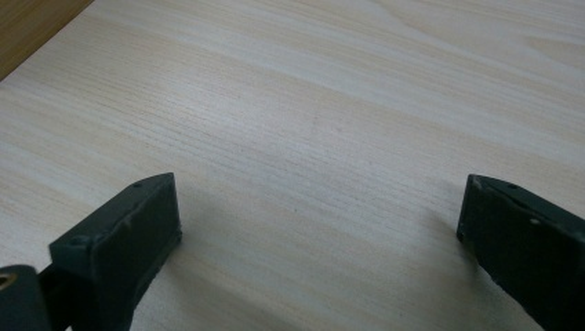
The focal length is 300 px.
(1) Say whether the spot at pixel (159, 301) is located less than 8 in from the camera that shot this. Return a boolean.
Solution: true
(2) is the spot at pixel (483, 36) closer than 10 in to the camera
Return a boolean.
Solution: true
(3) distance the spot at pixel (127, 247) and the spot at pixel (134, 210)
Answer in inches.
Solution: 0.3
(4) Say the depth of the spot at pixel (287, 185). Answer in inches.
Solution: 4.3
